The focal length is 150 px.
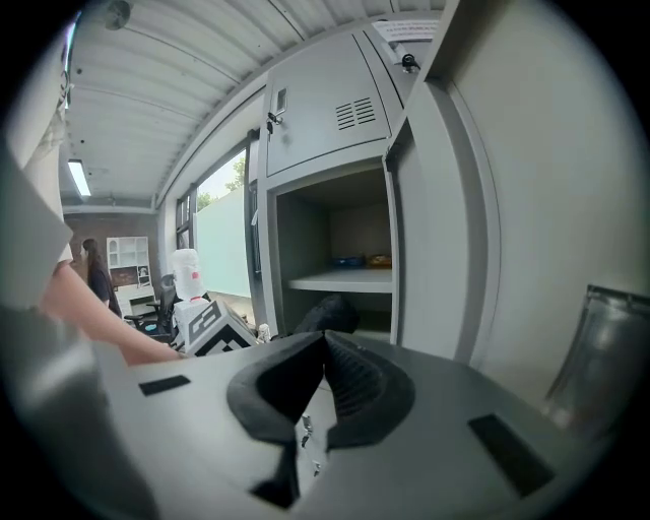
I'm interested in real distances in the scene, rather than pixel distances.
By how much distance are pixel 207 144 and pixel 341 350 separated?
223.6 centimetres

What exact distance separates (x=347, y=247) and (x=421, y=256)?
499mm

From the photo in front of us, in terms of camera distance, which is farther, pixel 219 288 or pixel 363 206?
pixel 219 288

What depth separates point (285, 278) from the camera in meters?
0.351

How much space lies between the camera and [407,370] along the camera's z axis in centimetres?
5.4

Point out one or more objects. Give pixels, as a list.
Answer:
- umbrella (330, 312)

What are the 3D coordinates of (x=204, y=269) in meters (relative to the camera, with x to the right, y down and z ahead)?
(-1.768, 0.181, 1.922)

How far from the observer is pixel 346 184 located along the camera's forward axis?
0.310 metres

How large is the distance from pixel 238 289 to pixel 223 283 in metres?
0.317

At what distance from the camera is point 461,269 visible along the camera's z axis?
7.6 centimetres

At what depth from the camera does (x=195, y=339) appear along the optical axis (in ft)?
0.400

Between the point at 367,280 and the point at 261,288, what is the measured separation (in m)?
1.267

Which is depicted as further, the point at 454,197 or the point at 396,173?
the point at 396,173

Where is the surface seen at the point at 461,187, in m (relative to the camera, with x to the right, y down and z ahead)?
(0.080, -0.041, 0.068)

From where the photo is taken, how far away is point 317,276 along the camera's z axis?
1.289 ft

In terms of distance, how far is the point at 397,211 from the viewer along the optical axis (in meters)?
0.198

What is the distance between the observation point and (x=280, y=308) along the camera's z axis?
0.330 metres

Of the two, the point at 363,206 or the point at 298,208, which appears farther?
the point at 363,206
